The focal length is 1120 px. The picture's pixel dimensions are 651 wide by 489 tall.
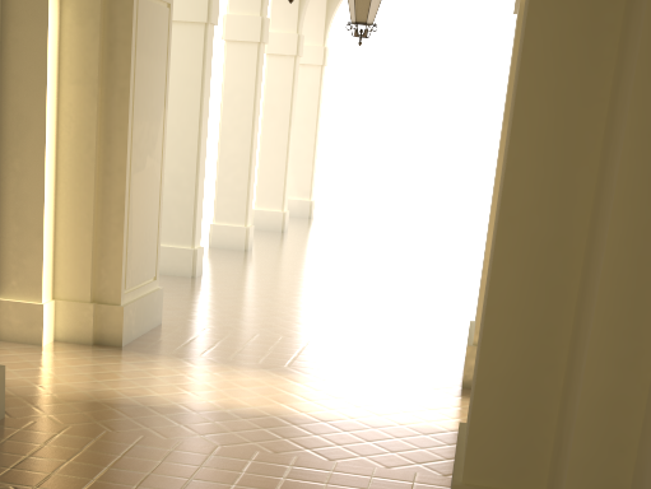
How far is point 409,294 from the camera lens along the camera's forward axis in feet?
55.4

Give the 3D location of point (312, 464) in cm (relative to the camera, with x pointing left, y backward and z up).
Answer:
(8, -809, -160)

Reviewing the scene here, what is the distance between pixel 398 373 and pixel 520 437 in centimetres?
489

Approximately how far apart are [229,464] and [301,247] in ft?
45.6

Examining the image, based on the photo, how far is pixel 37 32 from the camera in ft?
35.9

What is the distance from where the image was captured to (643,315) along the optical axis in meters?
5.41

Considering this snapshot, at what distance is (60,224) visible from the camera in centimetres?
1142

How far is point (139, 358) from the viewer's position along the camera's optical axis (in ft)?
36.2

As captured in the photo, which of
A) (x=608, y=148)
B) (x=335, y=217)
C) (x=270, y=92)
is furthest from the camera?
(x=335, y=217)

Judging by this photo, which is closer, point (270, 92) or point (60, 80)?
point (60, 80)

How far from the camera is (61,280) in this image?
37.6 feet

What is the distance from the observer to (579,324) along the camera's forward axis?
6.08m

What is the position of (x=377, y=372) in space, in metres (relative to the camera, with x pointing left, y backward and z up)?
(-0.54, -11.39, -1.30)

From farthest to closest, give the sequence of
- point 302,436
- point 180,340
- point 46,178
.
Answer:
point 180,340
point 46,178
point 302,436

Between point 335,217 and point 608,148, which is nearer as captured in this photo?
point 608,148

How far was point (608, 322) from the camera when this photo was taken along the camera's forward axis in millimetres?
5438

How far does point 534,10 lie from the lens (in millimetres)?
6331

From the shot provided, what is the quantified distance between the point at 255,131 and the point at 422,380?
1001 cm

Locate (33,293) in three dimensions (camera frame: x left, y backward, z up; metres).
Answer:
(2.95, -11.21, -0.48)

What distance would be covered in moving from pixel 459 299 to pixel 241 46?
21.0ft

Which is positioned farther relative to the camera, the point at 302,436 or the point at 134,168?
the point at 134,168

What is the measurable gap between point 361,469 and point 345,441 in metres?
0.71

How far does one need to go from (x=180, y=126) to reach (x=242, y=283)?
7.91 feet
